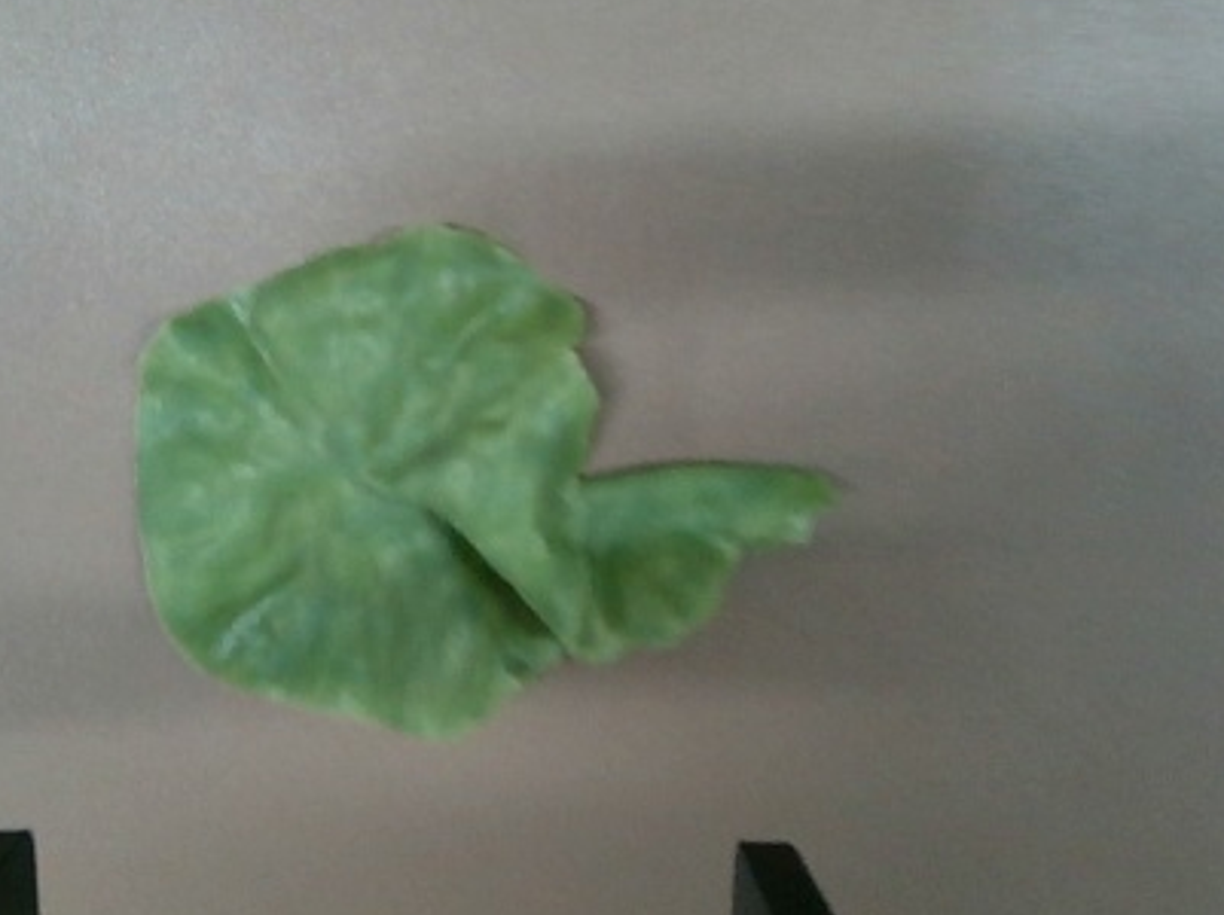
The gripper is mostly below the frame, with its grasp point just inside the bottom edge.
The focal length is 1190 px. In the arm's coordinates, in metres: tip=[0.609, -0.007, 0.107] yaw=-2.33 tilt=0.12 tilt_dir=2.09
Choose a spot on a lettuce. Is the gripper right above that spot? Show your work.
Lettuce: pixel (407, 480)
Going straight down, the gripper lands at: (430, 641)
Error right in the picture ≈ -0.004 m
Error up in the picture ≈ 0.038 m
Picture right, in the arm's axes = (cos(yaw), sin(yaw)) = (cos(-2.33), sin(-2.33)) = (-0.688, -0.725)
Picture up, in the arm's axes = (-sin(yaw), cos(yaw)) = (0.725, -0.688)
Move = error right · picture right + error up · picture up = -0.004 · (-0.688, -0.725) + 0.038 · (0.725, -0.688) = (0.030, -0.023) m
Target = tip + move = (0.609, -0.007) + (0.030, -0.023) = (0.639, -0.030) m
Length of the move = √(0.030² + (-0.023)²) = 0.038 m
Lined up (within 0.02 m)? 0.038 ≥ 0.02, so no
